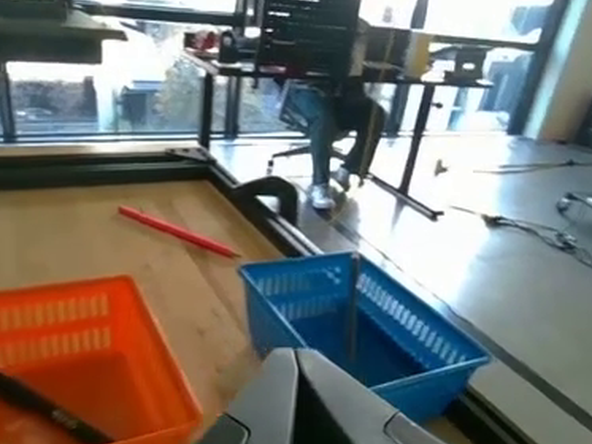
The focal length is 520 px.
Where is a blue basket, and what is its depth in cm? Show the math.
Location: (419, 359)
Opposite edges: (242, 276), (471, 374)
Apparent size = √((471 - 242)² + (374 - 276)²) = 249 px
Physical size ≈ 16.5 cm
Depth = focal length × physical size / apparent size = 520 × 16.5 / 249 = 34.5 cm
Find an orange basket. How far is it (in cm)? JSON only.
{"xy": [67, 335], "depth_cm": 35.3}
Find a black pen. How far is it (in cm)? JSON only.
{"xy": [10, 389], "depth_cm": 31.7}
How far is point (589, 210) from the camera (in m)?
3.400
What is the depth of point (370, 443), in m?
0.065
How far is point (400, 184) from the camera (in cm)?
340.4
